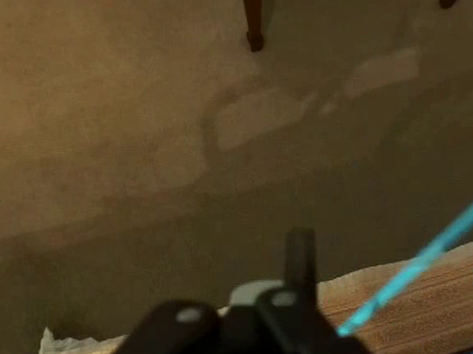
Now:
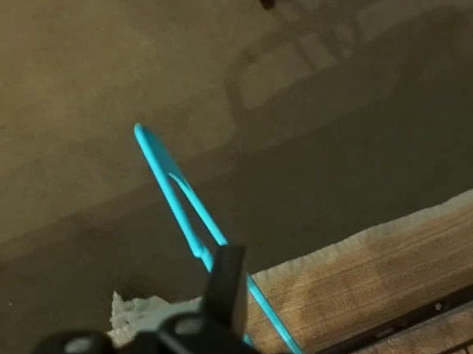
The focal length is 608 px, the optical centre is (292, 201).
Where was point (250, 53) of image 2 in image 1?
[231, 93]
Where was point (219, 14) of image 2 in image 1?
[204, 49]
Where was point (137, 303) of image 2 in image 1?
[69, 343]
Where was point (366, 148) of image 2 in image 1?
[339, 205]
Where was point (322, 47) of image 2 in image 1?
[306, 97]
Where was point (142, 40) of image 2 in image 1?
[120, 64]
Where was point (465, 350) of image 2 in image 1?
out of view
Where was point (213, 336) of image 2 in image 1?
on the gripper
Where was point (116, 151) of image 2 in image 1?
[73, 175]
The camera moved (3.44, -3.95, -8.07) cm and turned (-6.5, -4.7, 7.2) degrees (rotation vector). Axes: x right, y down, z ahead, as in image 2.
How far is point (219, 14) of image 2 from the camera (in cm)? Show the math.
In image 1: (204, 49)
Lens distortion: small
Without the rotation = (204, 49) rotated by (6.5, 4.7, -7.2) degrees = (229, -15)
Parallax in y = -15 - 14 = -29 px
Pixels from centre = -15 - 201 = -216 px
Depth = (focal length × move down - pixels from centre × move ahead) / parallax = (608 × (-3.95) - (-216) × (-8.07)) / (-29) = (-2401.6 - 1743.12) / (-29) = -4144.72 / (-29) = 142.9 cm
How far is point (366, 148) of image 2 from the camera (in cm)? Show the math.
In image 1: (339, 205)
Lens distortion: small
Without the rotation = (339, 205) rotated by (6.5, 4.7, -7.2) degrees = (386, 126)
Parallax in y = 126 - 148 = -22 px
Pixels from centre = 126 - 201 = -75 px
Depth = (focal length × move down - pixels from centre × move ahead) / parallax = (608 × (-3.95) - (-75) × (-8.07)) / (-22) = (-2401.6 - 605.25) / (-22) = -3006.85 / (-22) = 136.7 cm
